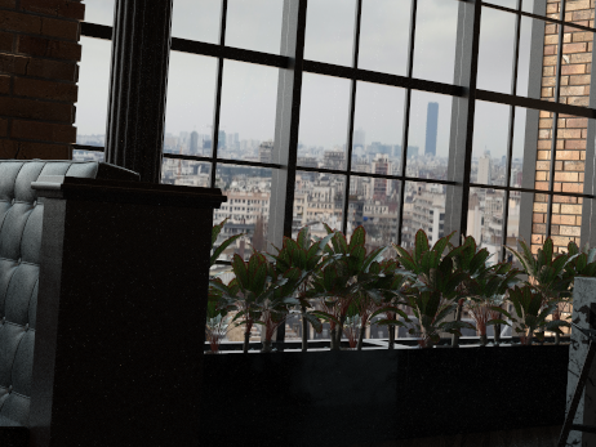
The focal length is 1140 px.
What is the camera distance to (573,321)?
4939 millimetres

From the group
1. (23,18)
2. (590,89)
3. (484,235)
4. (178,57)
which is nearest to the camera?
(23,18)

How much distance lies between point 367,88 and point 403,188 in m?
0.61

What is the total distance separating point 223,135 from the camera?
5.72m

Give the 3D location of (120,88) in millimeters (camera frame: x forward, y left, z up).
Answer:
(3989, 607, 467)

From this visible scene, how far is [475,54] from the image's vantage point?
21.5 feet

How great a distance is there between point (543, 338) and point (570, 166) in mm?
1519

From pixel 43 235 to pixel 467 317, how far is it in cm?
408

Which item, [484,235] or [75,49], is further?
[484,235]

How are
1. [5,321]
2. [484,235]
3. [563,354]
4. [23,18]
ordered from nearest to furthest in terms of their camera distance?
[5,321], [23,18], [563,354], [484,235]

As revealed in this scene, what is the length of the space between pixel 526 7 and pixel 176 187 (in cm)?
436

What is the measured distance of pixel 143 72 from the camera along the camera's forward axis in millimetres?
3983

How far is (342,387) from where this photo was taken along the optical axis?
548 centimetres

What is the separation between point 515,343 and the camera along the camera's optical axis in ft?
21.6

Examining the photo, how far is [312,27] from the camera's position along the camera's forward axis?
600 cm

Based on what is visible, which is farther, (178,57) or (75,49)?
(178,57)

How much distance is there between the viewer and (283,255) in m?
5.45

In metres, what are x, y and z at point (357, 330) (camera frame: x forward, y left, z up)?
(6.26, -0.33, -0.59)

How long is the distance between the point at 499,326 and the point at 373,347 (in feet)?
4.38

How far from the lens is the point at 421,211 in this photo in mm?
6485

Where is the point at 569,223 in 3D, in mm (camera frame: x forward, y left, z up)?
(7208, -1735, 0)

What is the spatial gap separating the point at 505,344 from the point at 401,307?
2.07ft

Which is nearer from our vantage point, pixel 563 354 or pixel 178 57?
pixel 178 57
